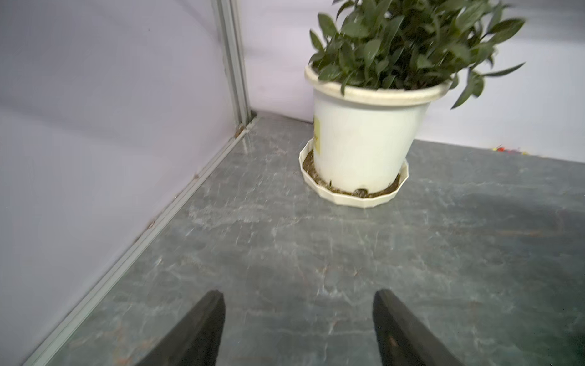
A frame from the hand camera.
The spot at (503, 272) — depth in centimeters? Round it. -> 22 centimetres.
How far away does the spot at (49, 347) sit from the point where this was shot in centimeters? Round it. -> 18 centimetres.
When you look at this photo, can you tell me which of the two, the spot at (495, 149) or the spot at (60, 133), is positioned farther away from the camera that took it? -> The spot at (495, 149).
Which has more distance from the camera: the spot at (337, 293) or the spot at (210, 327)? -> The spot at (337, 293).
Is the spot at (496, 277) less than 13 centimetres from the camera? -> No.
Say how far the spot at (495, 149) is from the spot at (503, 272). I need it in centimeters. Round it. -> 28 centimetres.
